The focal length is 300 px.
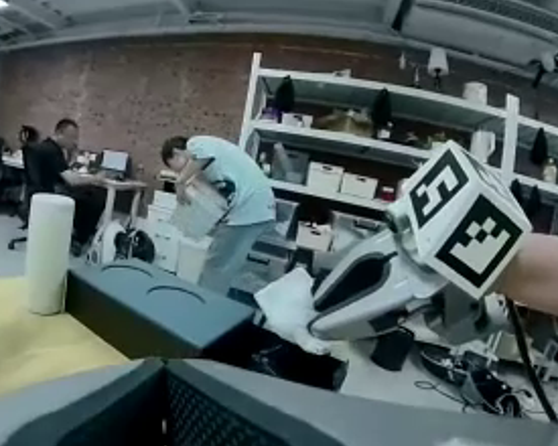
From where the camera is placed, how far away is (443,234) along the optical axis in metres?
0.214

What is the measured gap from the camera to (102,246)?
7.305 ft

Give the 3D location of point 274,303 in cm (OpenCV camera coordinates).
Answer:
(-0.2, 7.6, 29.6)

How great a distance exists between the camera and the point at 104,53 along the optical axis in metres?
3.125

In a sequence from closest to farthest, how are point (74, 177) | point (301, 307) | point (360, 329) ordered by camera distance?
point (360, 329)
point (301, 307)
point (74, 177)

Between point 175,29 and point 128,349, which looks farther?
point 175,29

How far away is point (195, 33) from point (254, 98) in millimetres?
1335

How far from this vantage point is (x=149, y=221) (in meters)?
2.576

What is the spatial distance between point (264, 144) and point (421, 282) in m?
2.676

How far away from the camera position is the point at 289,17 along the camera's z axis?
2.884 metres

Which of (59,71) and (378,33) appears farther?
(59,71)

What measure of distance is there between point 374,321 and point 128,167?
3281mm

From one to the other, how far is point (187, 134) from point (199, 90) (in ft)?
1.667

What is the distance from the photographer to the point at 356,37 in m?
2.859

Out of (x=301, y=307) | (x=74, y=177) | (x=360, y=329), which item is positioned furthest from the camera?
(x=74, y=177)

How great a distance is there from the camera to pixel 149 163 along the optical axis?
312.5 centimetres

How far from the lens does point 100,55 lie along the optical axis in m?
3.127

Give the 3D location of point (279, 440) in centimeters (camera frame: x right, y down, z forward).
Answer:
(0.3, 4.6, 6.1)

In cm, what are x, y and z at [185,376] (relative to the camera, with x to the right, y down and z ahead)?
(-2.8, 5.1, 9.3)

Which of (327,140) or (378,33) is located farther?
(378,33)

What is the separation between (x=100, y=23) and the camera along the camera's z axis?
10.042 ft

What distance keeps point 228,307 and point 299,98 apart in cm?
270.3

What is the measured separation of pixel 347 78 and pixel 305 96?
0.505 m
